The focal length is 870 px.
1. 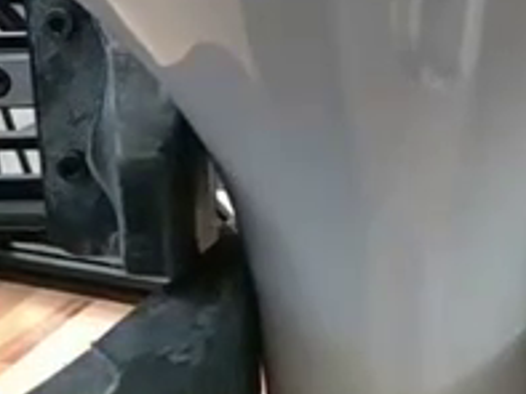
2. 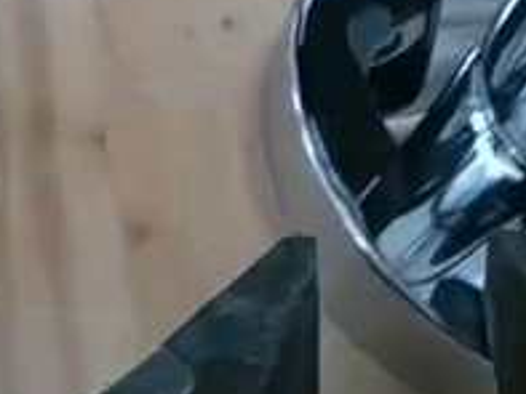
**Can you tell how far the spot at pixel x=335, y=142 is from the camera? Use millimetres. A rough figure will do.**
118

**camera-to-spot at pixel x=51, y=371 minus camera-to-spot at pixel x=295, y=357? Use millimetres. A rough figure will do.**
33

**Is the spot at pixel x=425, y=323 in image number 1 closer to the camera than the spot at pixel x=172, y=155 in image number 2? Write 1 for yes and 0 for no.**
1

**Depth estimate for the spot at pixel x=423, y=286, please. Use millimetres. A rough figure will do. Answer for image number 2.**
113

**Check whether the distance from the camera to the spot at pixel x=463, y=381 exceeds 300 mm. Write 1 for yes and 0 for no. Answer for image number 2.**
0

